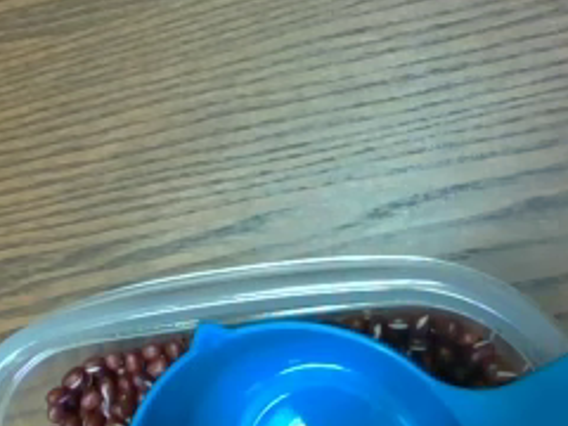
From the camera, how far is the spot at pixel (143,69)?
roughly 0.273 meters

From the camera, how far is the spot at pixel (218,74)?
roughly 0.267 meters

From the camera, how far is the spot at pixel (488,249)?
roughly 0.249 meters

